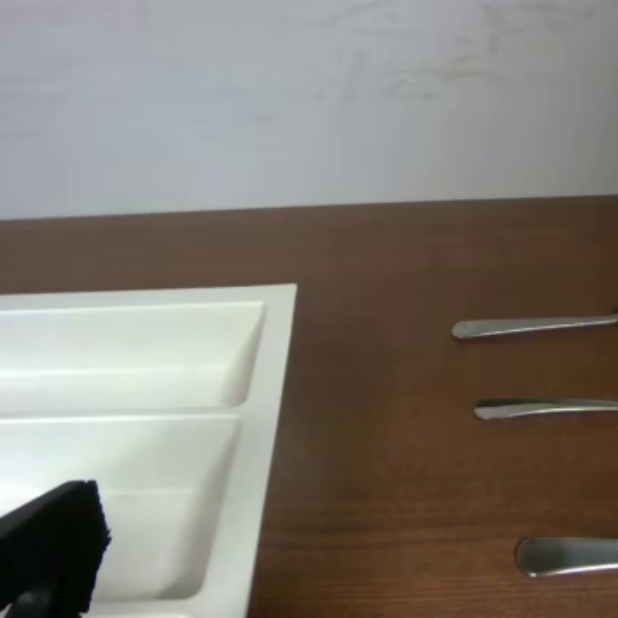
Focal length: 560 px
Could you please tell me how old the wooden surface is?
I'm sorry, but I can't tell the age of the wooden surface from a photo.

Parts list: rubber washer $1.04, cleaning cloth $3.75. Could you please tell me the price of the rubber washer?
It is $1.04.

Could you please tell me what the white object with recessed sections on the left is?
It looks like a tray divided into compartments, such as a cutlery organizer.

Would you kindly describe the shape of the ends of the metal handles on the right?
The ends of the handles are rounded.

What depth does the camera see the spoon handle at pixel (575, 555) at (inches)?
Around 10.3 in.

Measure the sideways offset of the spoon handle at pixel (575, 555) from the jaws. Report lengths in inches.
3.9 in right or so.

